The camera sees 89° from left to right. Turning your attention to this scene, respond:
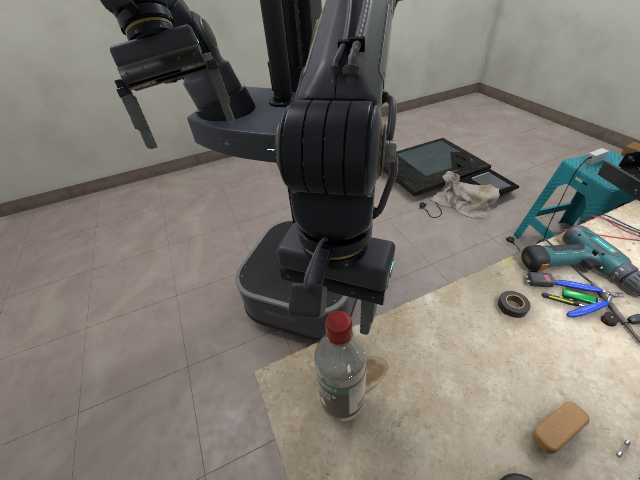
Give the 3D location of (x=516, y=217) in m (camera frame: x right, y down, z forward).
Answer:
(1.113, -0.127, 1.850)

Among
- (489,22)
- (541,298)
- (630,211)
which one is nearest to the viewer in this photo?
(541,298)

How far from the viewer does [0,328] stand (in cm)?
151.3

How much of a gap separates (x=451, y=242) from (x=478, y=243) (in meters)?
0.136

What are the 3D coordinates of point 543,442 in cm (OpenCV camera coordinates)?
(33.2, 30.1, 48.4)

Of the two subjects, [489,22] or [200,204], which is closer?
[200,204]

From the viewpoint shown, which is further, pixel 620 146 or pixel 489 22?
pixel 489 22

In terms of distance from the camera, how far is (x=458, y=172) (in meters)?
2.093

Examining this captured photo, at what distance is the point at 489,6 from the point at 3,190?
152.99 inches

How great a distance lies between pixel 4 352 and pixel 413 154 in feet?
8.096

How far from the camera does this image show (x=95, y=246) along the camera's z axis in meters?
1.897

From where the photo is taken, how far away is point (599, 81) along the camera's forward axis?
230.8 centimetres

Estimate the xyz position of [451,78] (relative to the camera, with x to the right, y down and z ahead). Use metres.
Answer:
(1.221, -1.499, 3.031)

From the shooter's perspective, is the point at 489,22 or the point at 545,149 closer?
the point at 545,149

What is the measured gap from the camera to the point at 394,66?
2.716m

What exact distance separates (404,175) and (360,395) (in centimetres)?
179.7

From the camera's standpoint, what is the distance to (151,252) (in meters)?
1.829

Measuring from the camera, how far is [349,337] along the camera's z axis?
0.416 m

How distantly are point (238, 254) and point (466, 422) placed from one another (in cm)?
142.8

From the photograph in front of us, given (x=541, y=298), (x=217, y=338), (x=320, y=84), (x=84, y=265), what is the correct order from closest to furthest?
(x=320, y=84) < (x=541, y=298) < (x=217, y=338) < (x=84, y=265)

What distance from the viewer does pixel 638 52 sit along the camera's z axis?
6.793 feet

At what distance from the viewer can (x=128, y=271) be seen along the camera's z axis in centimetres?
173.1

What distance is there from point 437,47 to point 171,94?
2.182m
